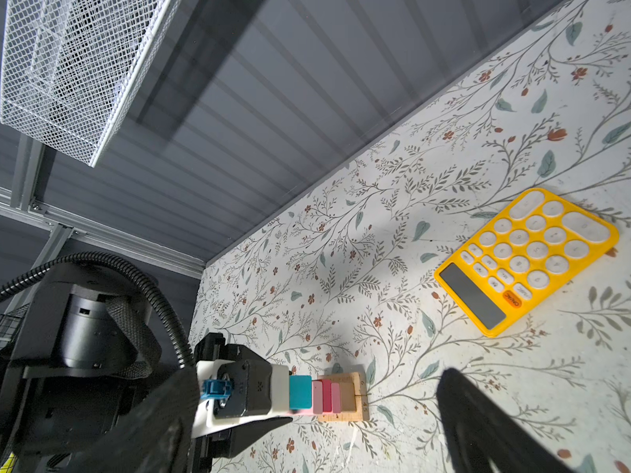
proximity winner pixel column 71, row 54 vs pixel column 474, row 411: pixel column 474, row 411
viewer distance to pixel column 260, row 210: 72.6 centimetres
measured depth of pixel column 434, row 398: 28.4 centimetres
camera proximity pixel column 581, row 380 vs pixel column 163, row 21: pixel column 581, row 380
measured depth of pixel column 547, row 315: 24.2 centimetres
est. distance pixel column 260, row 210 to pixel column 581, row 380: 65.4 centimetres
